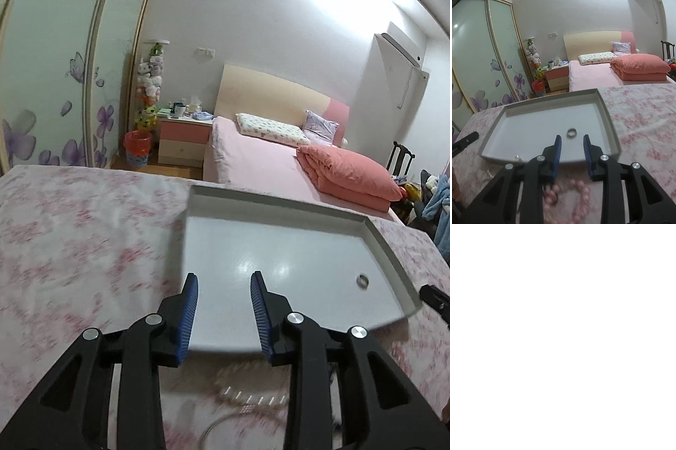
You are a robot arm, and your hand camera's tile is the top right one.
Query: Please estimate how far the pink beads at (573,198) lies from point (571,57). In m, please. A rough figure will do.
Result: 2.2
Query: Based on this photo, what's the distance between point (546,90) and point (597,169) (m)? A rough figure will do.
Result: 2.2
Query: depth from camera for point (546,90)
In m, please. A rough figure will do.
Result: 2.2
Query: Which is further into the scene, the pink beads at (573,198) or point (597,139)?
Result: point (597,139)
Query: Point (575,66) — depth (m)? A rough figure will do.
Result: 1.7
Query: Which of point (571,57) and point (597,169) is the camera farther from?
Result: point (571,57)
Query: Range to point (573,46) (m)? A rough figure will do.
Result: 1.8
